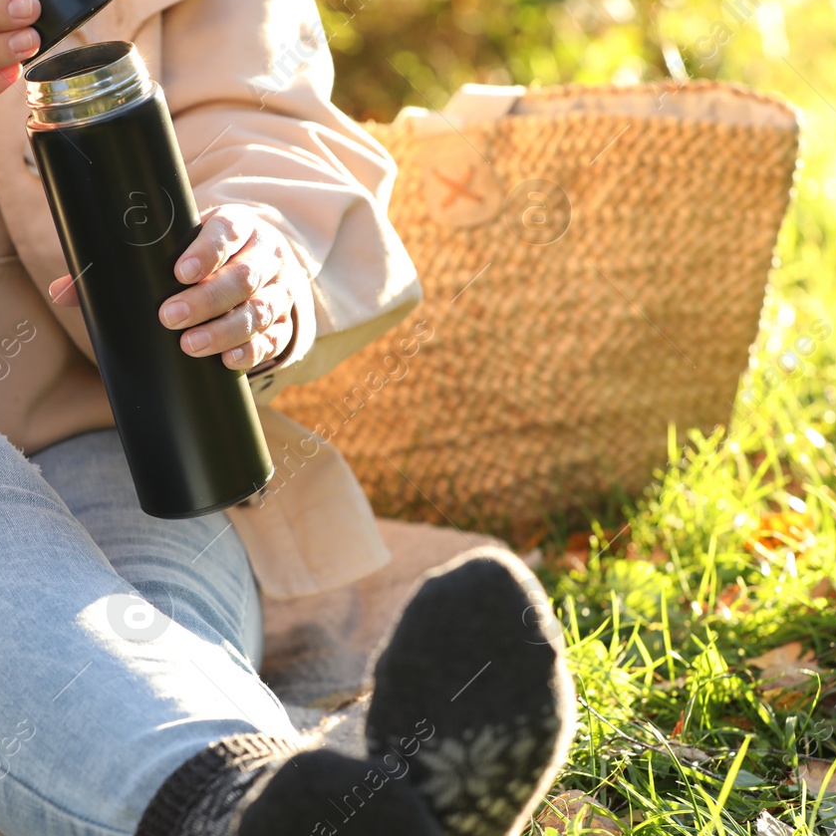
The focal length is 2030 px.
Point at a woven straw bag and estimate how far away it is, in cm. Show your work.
Position in the image: (563, 297)
Edge pixels: (377, 507), (745, 91)
Apparent size = sqrt((745 - 377)^2 + (507 - 91)^2) = 555 px
Real size: about 39.9 cm
Distance = focal length * real size / apparent size = 2030 * 39.9 / 555 = 145.9 cm
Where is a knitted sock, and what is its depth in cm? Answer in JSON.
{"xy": [198, 826], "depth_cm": 84.4}
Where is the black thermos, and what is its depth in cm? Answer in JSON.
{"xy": [135, 255], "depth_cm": 95.5}
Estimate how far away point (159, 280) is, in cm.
96.0
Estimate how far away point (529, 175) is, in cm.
142.8
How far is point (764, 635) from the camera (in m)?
1.239
